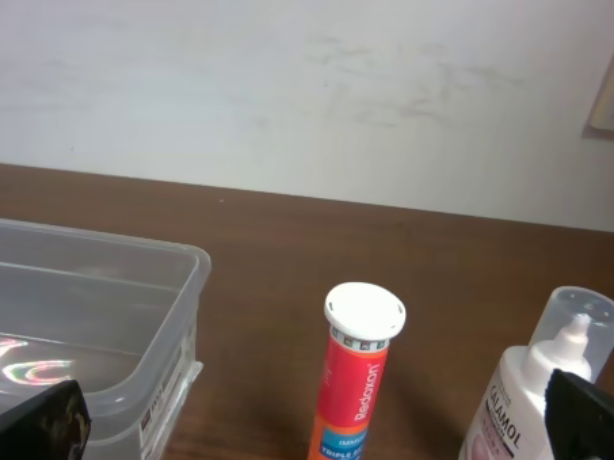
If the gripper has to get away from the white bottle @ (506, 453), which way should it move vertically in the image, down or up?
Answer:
up
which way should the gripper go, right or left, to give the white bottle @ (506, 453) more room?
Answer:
left
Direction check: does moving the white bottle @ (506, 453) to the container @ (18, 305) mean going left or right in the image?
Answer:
left
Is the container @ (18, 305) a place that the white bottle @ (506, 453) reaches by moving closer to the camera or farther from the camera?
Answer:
farther
